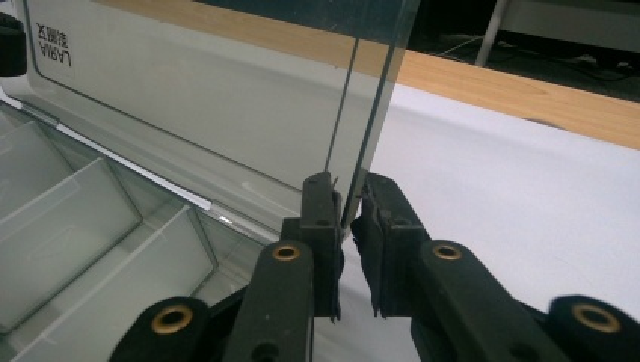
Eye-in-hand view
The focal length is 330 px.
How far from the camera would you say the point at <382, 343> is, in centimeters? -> Looks like 12.0 cm.
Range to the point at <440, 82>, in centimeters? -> Maybe 28.2 cm.
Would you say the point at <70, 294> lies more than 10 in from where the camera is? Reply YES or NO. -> NO.
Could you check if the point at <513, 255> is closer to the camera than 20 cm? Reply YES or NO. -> YES.
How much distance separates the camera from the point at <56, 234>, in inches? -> Around 4.9 in.
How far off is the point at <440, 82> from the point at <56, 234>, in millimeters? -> It comes to 279 mm.
